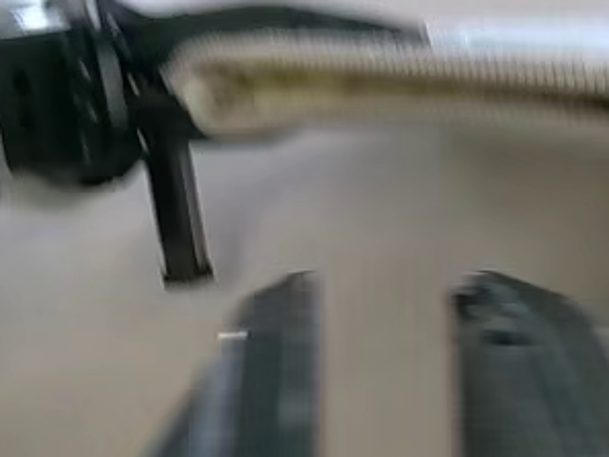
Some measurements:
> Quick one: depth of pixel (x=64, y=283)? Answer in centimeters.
27.6
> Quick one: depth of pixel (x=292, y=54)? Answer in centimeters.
16.4
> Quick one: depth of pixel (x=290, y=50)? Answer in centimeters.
16.5
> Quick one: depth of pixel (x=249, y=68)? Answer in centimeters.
16.9
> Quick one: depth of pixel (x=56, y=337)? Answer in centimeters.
26.4
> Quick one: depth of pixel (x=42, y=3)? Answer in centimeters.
20.2
